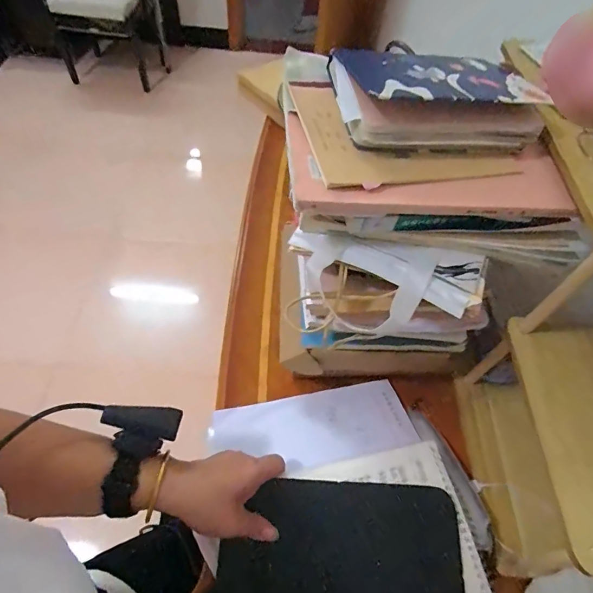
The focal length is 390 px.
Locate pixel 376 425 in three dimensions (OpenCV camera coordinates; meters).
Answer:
(0.103, 0.165, 0.501)

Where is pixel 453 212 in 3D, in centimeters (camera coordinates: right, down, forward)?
(14.9, -8.0, 37.0)

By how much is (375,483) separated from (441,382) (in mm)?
191

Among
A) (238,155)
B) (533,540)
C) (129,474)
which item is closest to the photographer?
(129,474)

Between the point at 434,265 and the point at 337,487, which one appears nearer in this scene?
the point at 434,265

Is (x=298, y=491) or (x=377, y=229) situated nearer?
(x=377, y=229)

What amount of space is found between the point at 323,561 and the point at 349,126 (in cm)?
44.2

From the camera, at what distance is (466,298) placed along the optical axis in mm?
376

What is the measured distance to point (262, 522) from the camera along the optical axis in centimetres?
40.8

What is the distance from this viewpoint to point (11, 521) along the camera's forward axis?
0.220 metres

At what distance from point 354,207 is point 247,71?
2.644 feet

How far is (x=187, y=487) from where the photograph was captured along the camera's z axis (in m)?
0.361

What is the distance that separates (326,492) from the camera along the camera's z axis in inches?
16.99

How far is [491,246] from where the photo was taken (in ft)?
1.344

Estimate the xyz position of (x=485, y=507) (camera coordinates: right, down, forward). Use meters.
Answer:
(0.221, 0.247, 0.457)

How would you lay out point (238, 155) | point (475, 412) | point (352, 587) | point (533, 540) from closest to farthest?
1. point (352, 587)
2. point (533, 540)
3. point (475, 412)
4. point (238, 155)

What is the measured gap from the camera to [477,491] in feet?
1.558

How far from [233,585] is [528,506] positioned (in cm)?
34.6

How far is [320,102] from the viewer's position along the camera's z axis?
0.408 meters

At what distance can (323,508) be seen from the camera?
1.401 feet

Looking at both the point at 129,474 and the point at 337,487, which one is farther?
the point at 337,487

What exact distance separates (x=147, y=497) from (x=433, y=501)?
0.297 metres

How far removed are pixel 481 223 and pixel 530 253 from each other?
6.4 cm
